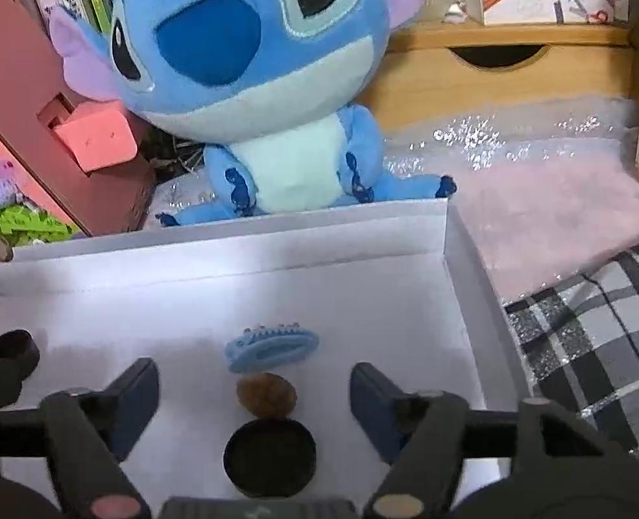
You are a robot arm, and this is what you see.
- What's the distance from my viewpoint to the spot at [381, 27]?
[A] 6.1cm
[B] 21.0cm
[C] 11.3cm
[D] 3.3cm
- [B]
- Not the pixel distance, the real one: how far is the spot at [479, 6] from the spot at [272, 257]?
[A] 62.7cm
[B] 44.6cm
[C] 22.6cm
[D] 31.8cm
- [C]
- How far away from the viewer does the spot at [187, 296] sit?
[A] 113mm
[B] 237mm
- [B]
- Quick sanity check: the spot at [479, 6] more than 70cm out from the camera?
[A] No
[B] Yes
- [A]
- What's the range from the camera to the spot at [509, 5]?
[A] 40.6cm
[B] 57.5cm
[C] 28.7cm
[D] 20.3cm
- [C]
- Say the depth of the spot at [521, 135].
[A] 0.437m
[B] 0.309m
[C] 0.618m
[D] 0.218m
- [B]
